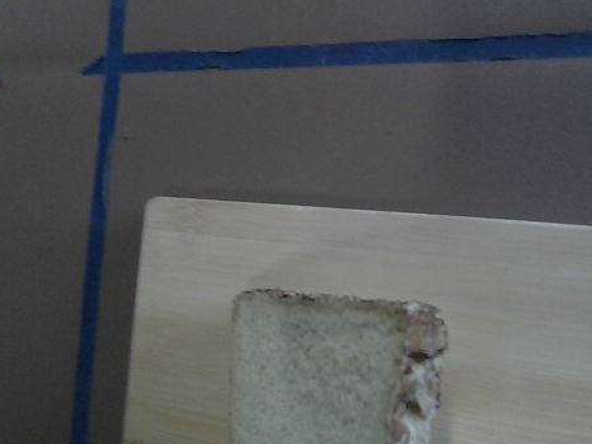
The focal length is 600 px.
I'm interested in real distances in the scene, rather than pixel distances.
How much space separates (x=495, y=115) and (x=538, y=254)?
60 mm

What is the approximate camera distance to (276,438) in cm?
18.0

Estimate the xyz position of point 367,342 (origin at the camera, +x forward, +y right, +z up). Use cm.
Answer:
(16.4, 2.0, -3.3)

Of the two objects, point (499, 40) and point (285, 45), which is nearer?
point (499, 40)

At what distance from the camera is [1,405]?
0.324 meters

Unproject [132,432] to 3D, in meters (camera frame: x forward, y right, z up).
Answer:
(0.271, -0.073, -0.095)

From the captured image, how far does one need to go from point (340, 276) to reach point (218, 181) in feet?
0.265

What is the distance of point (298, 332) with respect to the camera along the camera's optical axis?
177mm

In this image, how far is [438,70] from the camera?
248 mm

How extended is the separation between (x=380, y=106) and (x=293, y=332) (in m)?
0.119

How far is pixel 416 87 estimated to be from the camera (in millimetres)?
251

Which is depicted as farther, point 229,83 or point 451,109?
point 229,83

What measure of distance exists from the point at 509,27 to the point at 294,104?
0.096 metres

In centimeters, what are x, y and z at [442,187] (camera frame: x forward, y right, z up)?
(24.3, 6.0, 1.4)

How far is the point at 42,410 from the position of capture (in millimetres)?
313

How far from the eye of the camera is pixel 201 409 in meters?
0.258

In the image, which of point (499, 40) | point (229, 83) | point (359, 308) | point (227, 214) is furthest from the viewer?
point (229, 83)

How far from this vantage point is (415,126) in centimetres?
25.0

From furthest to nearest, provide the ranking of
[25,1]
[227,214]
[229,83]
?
[25,1], [229,83], [227,214]

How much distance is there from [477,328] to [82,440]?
20.4 cm

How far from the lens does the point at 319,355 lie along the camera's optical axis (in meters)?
0.172

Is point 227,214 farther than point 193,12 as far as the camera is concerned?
No

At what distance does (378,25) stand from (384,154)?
0.057m
